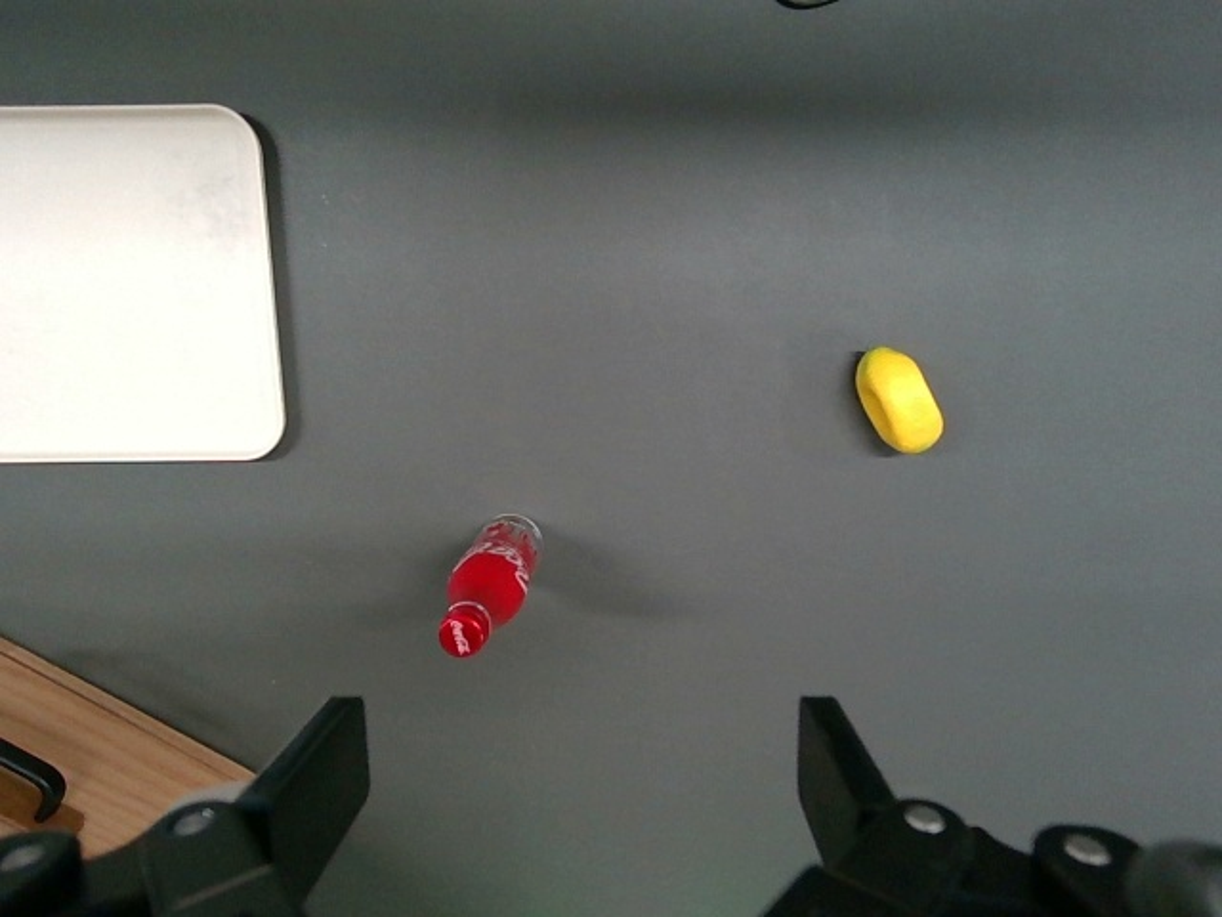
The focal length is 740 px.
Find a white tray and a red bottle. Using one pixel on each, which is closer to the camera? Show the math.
White tray: at (138, 297), depth ≈ 57.7 cm
Red bottle: at (489, 581), depth ≈ 47.9 cm
Compare the depths: 47.9 < 57.7
Closer to the camera: red bottle
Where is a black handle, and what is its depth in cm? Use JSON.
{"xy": [31, 768], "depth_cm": 50.3}
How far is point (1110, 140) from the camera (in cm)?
56.1
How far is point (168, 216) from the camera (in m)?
0.567
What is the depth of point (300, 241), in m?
0.571
